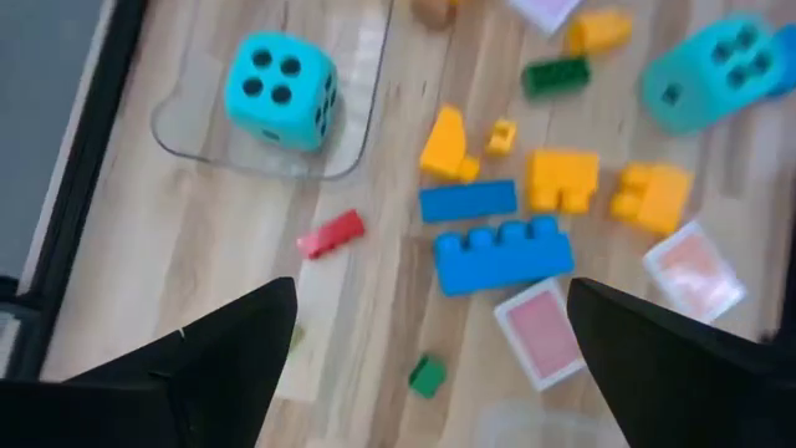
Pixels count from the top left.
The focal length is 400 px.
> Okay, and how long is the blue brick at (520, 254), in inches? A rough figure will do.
5 inches
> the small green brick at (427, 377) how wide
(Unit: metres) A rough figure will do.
0.03 metres
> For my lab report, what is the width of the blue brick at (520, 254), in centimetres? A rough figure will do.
6 centimetres
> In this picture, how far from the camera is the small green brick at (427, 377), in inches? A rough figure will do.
15 inches
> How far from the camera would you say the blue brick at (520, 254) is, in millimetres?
388 millimetres
